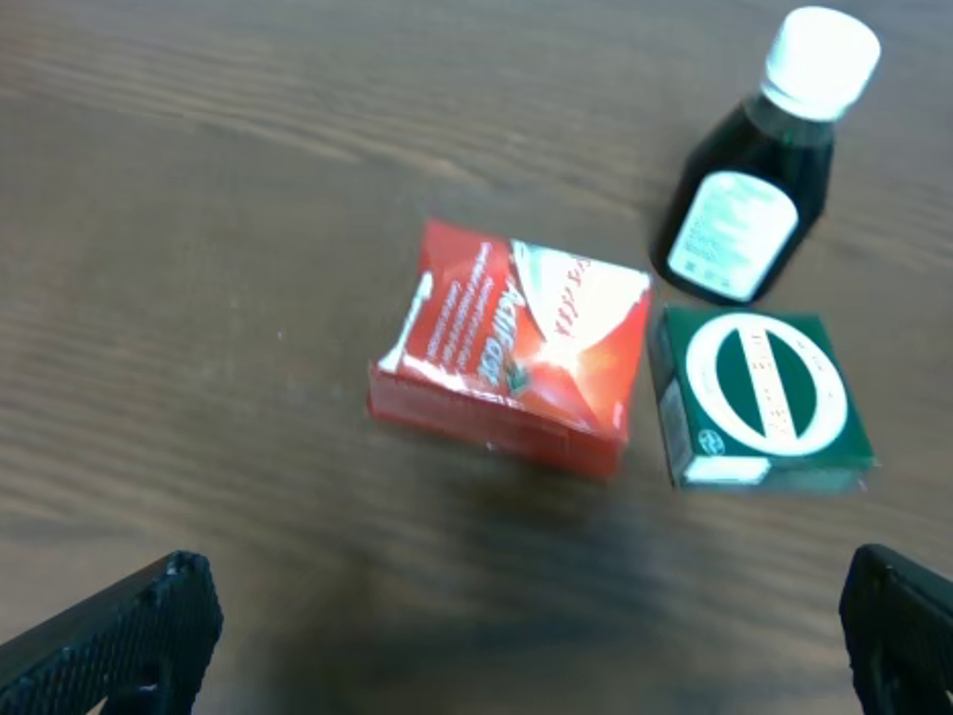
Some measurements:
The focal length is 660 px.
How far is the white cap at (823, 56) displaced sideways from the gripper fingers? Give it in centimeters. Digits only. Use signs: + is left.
-9.4
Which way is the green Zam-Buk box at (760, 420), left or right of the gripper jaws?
right
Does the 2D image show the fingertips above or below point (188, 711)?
above
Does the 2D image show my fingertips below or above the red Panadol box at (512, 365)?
below
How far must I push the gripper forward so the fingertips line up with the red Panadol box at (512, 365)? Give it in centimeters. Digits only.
11.8
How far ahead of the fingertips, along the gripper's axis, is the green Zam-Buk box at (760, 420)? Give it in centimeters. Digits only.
11.6
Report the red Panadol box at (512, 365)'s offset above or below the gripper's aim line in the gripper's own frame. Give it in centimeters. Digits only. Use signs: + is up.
-2.6
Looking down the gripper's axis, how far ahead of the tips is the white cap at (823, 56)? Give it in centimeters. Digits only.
14.7
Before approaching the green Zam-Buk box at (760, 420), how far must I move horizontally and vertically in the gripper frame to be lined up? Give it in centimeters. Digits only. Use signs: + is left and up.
(-8.3, -4.6)
